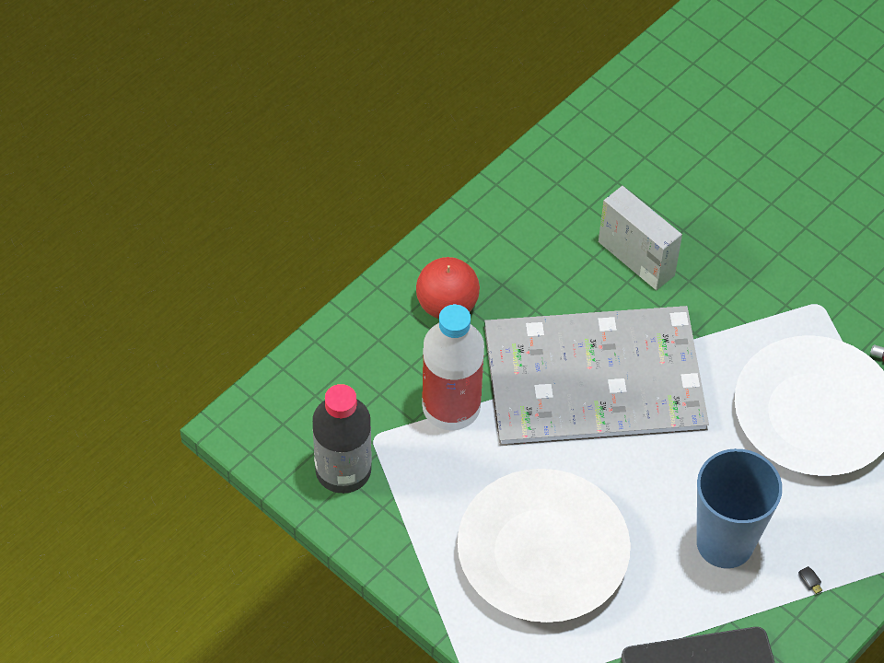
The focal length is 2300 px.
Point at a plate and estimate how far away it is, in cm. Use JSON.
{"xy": [543, 545], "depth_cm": 224.2}
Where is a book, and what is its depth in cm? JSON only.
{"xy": [595, 376], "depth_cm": 234.1}
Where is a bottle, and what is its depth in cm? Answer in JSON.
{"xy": [452, 370], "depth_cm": 222.3}
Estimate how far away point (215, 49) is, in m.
3.676
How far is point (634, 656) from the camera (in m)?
2.175
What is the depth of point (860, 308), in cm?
240.8
